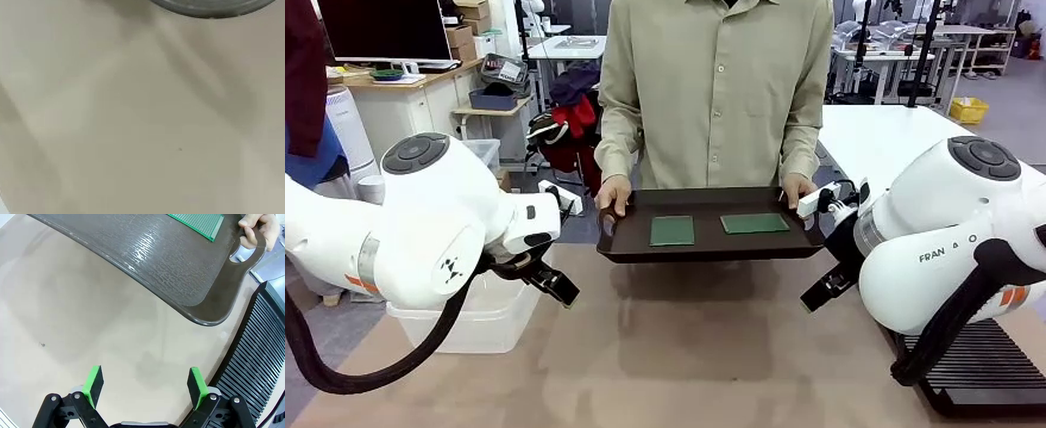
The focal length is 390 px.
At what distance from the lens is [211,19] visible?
0.925ft

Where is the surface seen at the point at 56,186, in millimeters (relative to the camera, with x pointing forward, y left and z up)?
(257, 59, -55)

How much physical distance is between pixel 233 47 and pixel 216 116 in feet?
0.177

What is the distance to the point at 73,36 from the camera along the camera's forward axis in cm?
28.3

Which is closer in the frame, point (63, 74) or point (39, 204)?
point (39, 204)

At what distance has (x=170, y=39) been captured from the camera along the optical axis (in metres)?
0.279

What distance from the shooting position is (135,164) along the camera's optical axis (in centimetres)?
25.9

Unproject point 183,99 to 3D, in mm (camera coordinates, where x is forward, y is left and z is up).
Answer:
(268, -29, 6)

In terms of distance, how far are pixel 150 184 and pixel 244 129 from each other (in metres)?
0.075

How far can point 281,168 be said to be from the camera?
254mm

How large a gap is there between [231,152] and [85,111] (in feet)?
0.343

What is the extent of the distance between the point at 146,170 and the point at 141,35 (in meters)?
0.098

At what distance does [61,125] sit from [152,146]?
0.214 ft

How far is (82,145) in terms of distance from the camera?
26.3cm

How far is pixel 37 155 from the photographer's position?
26.3 cm

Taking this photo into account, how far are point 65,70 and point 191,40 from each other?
93mm

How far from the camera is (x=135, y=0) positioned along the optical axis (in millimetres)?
288

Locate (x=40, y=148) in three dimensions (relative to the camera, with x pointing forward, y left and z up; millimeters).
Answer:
(264, 72, -29)

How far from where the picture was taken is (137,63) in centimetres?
27.6

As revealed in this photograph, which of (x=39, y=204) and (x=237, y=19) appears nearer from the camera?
(x=39, y=204)
